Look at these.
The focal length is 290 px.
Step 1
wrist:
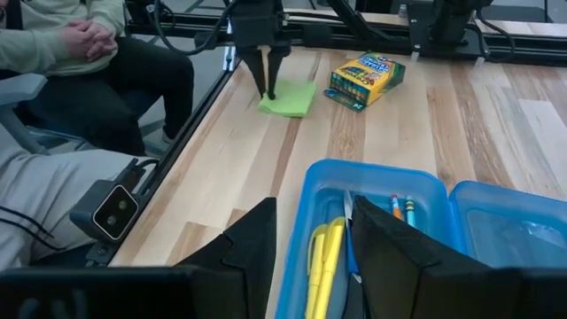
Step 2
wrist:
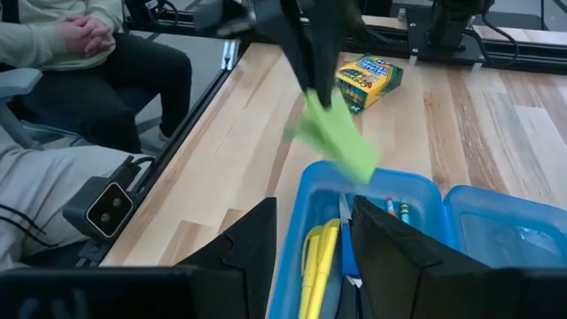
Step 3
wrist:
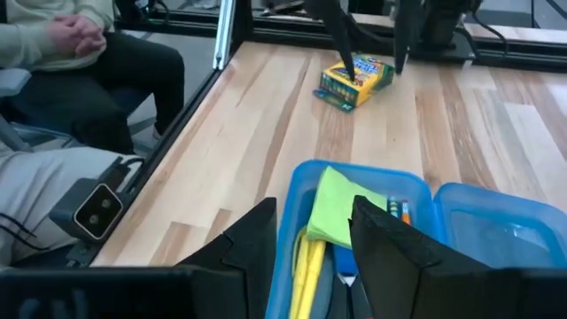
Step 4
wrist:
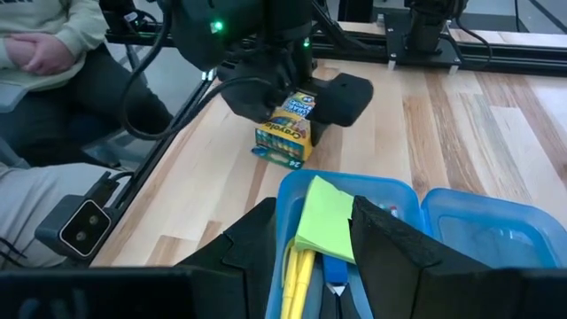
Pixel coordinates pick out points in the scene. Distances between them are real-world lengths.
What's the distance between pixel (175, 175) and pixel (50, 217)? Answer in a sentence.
Between pixel (175, 175) and pixel (50, 217), the distance is 13.1 centimeters.
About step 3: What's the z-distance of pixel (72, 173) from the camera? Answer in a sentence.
Pixel (72, 173) is at a depth of 56.6 centimeters.
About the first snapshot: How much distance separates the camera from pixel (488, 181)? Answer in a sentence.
Pixel (488, 181) is at a depth of 33.1 centimeters.
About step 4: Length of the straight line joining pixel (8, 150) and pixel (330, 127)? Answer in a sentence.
A string stretched from pixel (8, 150) to pixel (330, 127) would measure 84.1 centimeters.
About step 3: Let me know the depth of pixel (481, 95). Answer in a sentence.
The z-distance from the camera to pixel (481, 95) is 45.0 centimeters.
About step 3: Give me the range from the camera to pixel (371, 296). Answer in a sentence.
Pixel (371, 296) appears at a camera distance of 8.4 centimeters.
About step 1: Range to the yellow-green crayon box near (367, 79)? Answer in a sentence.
The yellow-green crayon box near (367, 79) appears at a camera distance of 42.1 centimeters.
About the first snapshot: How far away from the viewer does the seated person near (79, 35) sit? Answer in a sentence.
The seated person near (79, 35) appears at a camera distance of 82.6 centimeters.
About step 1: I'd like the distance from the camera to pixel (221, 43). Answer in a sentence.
The distance from the camera to pixel (221, 43) is 39.6 centimeters.
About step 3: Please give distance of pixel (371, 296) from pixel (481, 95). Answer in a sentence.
The straight-line distance between pixel (371, 296) and pixel (481, 95) is 48.5 centimeters.
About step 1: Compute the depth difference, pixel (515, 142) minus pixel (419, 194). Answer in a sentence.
The distance from the camera to pixel (515, 142) minus the distance to pixel (419, 194) comes out to 6.8 centimeters.
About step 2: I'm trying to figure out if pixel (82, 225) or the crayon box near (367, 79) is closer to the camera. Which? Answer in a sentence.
Comparing pixel (82, 225) and the crayon box near (367, 79), the smaller distance from the camera belongs to pixel (82, 225).
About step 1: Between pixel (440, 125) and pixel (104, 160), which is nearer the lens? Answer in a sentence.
Checking pixel (104, 160) against pixel (440, 125), the one with less depth is pixel (440, 125).
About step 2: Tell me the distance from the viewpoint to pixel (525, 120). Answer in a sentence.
From where the picture was taken, pixel (525, 120) is about 40.9 centimeters away.
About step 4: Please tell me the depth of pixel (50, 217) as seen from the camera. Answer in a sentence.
The distance between the lens and pixel (50, 217) is 25.5 centimeters.
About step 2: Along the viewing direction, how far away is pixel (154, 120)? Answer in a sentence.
From where the picture was taken, pixel (154, 120) is about 146.8 centimeters away.
